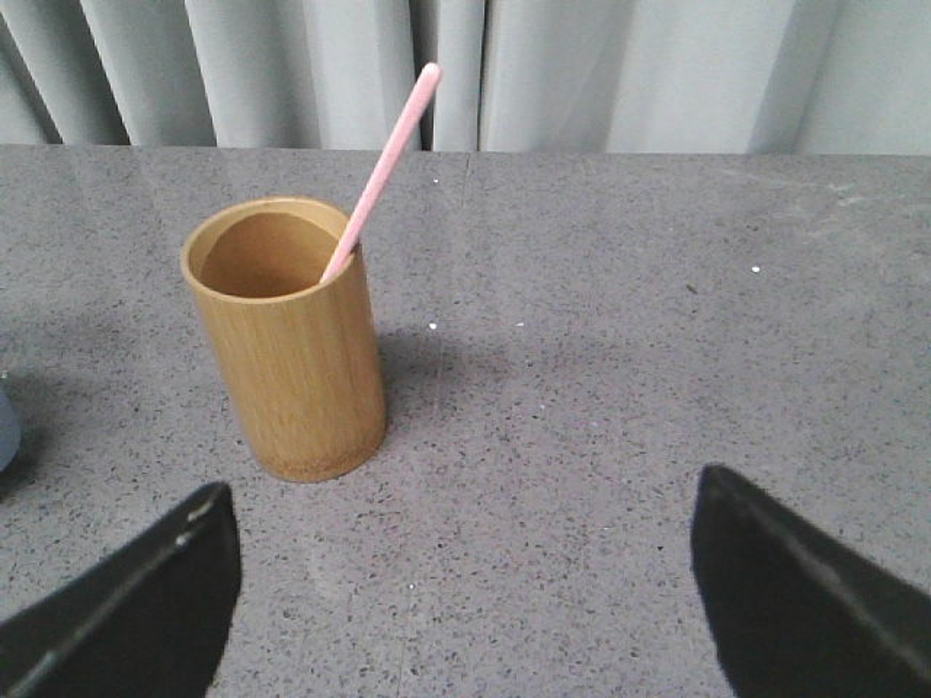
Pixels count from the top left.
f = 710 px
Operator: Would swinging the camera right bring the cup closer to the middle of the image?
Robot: no
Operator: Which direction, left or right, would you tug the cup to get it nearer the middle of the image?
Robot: right
